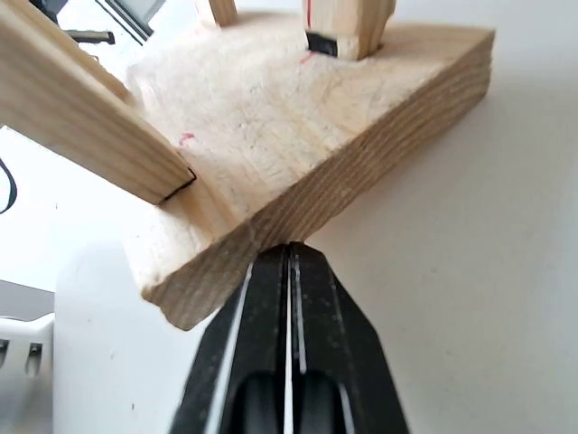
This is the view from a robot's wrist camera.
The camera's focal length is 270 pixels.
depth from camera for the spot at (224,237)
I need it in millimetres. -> 82 millimetres
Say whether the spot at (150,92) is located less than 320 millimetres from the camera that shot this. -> yes
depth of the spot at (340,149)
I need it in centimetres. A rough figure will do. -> 9 centimetres
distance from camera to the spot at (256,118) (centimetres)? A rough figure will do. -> 11 centimetres
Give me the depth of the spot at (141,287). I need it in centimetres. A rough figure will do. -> 8 centimetres
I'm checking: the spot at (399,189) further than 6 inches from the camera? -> no
